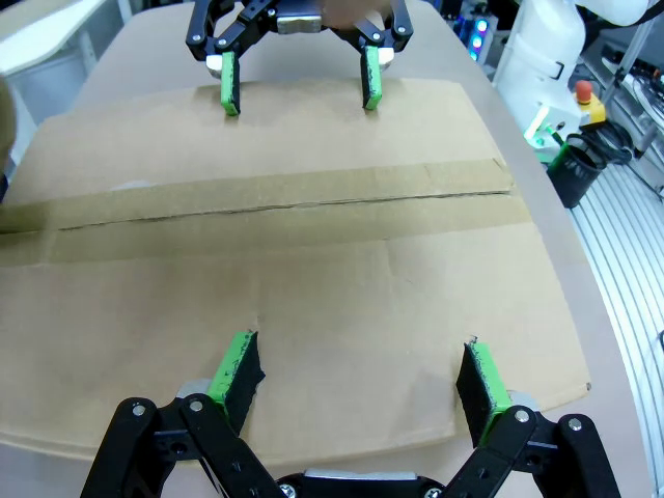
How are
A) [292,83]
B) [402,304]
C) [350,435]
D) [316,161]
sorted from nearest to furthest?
[350,435], [402,304], [316,161], [292,83]

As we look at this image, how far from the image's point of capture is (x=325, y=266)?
0.180 m

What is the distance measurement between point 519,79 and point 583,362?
535 mm

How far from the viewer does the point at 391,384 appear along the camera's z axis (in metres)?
0.152

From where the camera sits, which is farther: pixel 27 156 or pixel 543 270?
pixel 27 156

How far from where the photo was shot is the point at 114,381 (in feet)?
0.456

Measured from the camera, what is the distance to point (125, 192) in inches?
7.82

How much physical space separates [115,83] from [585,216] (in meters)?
0.765

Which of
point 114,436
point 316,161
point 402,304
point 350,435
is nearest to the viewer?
point 114,436

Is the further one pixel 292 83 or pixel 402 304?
pixel 292 83

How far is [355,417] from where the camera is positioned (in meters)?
0.144

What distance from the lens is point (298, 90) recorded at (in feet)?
0.823

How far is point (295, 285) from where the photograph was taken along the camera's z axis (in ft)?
0.571

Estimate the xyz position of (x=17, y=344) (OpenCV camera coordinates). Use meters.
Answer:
(-0.161, 0.046, 0.140)

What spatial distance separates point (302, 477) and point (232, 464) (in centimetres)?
1.6

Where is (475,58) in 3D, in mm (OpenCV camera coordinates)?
(794, -1082, 1784)

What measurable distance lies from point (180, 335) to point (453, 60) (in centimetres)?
52.0

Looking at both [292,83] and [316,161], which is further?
[292,83]

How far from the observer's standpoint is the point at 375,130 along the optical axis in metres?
0.231

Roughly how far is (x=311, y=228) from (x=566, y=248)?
28.1 centimetres

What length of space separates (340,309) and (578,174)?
1.698 ft

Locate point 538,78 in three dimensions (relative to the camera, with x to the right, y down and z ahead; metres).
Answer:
(0.328, -0.280, 0.489)

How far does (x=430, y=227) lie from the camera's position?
194 mm
